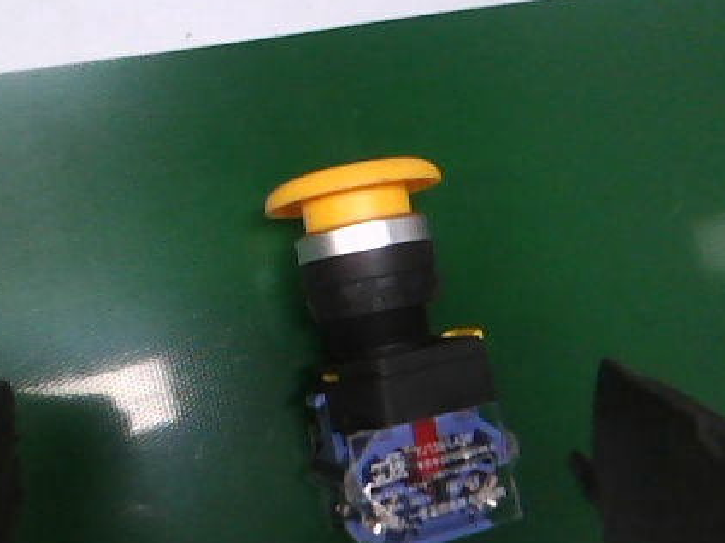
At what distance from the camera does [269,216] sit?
186 mm

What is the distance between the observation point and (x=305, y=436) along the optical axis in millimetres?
193

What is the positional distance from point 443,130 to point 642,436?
13.7 centimetres

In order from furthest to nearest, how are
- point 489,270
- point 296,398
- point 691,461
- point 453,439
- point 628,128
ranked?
point 628,128
point 489,270
point 296,398
point 453,439
point 691,461

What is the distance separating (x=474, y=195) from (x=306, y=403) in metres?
0.071

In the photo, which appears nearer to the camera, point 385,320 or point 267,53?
point 385,320

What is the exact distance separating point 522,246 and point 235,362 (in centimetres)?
8.2

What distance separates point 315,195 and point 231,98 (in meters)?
0.046

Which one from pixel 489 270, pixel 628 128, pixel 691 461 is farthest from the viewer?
pixel 628 128

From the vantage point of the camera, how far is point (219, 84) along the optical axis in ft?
0.662

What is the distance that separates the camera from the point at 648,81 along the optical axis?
24.2 cm

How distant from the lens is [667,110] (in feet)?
0.794

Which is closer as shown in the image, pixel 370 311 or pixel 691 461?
pixel 691 461

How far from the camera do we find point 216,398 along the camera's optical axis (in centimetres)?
18.8

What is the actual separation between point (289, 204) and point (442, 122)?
0.062m

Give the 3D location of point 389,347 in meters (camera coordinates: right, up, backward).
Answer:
(0.005, -0.015, -0.169)

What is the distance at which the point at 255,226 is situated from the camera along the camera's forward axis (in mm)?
198

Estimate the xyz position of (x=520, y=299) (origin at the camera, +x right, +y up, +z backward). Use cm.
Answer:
(4.0, -0.7, -21.8)

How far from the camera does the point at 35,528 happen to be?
0.170m

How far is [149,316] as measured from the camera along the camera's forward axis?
0.186 m

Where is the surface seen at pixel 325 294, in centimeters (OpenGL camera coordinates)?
(-0.8, -0.5, -17.2)

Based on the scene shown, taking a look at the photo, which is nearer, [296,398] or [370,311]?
[370,311]

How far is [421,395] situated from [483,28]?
11.4cm
